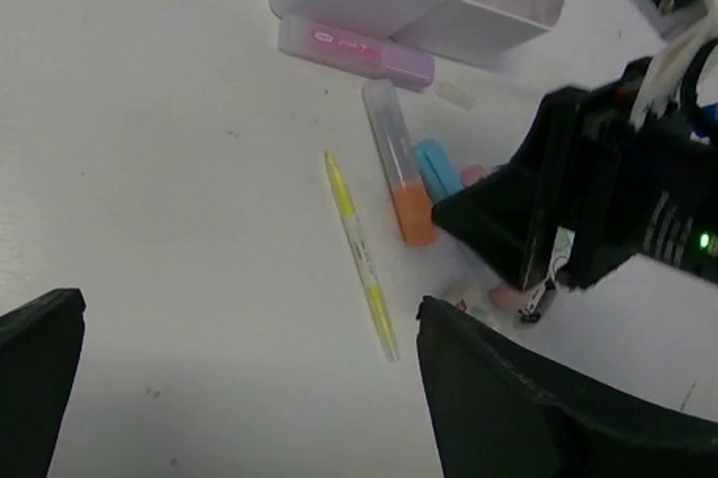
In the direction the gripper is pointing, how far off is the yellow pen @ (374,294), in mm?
149
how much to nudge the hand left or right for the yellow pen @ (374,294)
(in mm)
right by 73
